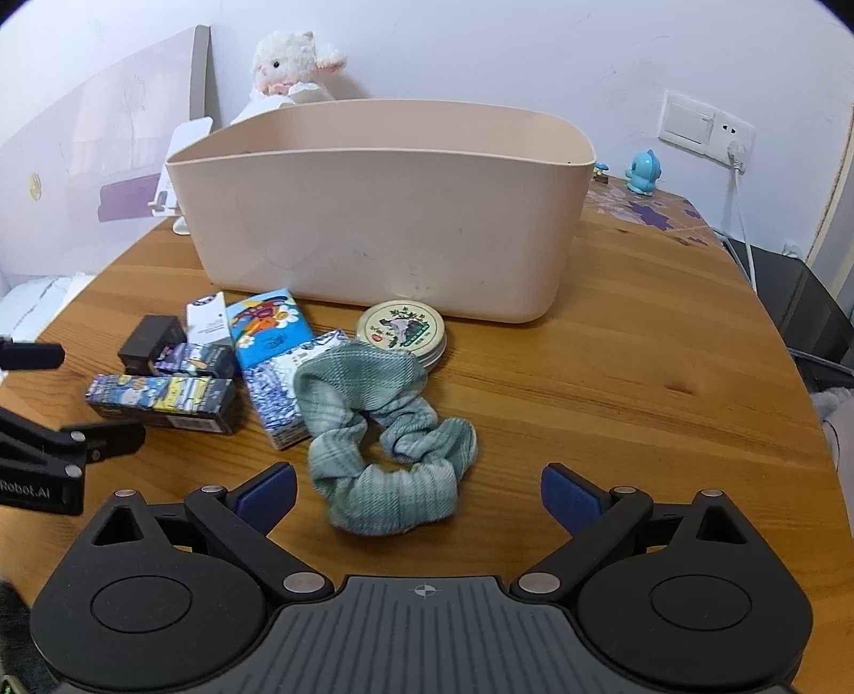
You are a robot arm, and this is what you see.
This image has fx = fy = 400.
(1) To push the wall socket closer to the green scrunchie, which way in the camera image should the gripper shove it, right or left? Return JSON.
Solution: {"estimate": "left"}
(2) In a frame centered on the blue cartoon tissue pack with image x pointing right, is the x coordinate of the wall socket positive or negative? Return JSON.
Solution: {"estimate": "positive"}
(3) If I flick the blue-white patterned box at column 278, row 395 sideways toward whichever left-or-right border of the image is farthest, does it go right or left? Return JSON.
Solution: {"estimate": "right"}
